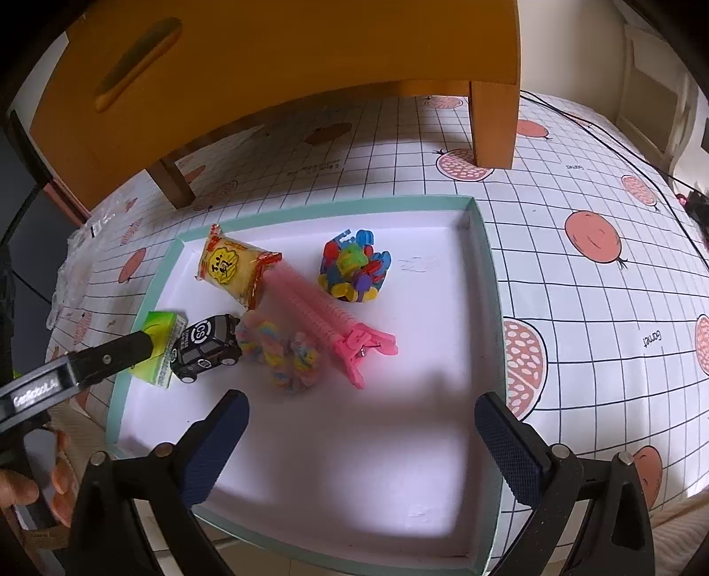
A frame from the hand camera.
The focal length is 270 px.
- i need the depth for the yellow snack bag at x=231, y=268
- Somewhere near 18.9 centimeters.
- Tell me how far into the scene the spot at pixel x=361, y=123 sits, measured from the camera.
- 33.8 centimeters.
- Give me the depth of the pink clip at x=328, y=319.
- I'd estimate 15.7 centimeters.
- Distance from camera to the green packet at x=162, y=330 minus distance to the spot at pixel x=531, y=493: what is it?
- Roughly 13.3 centimeters farther from the camera.
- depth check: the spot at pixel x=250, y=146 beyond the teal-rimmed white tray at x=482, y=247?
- Yes
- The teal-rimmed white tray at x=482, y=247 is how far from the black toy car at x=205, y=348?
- I'd say 19.7 centimeters.
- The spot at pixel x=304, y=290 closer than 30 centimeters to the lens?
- Yes
